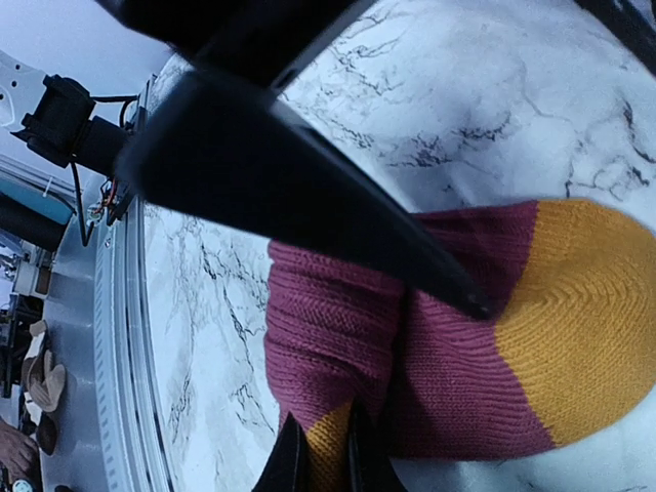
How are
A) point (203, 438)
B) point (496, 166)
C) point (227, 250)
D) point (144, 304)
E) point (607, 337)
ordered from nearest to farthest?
1. point (607, 337)
2. point (496, 166)
3. point (203, 438)
4. point (227, 250)
5. point (144, 304)

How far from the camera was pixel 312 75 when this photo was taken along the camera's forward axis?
181mm

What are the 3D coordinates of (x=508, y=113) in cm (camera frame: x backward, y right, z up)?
(-10.1, 6.3, 4.4)

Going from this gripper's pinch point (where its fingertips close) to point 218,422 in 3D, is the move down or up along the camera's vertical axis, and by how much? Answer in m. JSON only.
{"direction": "down", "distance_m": 0.029}

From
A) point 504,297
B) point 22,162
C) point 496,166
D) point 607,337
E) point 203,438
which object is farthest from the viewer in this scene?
point 22,162

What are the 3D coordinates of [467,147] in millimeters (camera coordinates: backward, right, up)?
(-108, 50, 32)

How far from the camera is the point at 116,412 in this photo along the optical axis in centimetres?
21.8

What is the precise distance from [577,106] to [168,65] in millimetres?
526

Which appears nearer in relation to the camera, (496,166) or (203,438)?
(496,166)

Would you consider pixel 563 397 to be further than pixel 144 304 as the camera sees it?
No

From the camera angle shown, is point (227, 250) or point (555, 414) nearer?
point (555, 414)

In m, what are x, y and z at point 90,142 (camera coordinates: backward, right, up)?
(-0.333, -0.260, 0.115)

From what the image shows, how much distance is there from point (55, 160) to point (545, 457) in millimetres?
455

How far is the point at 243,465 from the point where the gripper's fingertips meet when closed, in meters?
0.06

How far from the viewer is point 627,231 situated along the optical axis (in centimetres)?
6.5

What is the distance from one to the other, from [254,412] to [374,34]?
186mm

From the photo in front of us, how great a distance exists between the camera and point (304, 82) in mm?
183

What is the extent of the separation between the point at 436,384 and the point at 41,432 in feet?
1.66

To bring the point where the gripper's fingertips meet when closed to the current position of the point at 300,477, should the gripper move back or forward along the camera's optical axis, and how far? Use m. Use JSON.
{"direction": "back", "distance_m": 0.033}

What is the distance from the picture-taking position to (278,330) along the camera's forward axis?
9.1 cm

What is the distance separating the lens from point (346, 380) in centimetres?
8.2

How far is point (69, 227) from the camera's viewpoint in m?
0.59

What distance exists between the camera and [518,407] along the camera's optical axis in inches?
2.73

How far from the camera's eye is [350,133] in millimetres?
146

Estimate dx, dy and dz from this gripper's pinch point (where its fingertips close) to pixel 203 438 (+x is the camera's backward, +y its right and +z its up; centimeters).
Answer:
(-5.2, -5.7, -4.1)

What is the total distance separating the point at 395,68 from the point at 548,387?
136 mm

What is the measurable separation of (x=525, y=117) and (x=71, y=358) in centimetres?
48.0
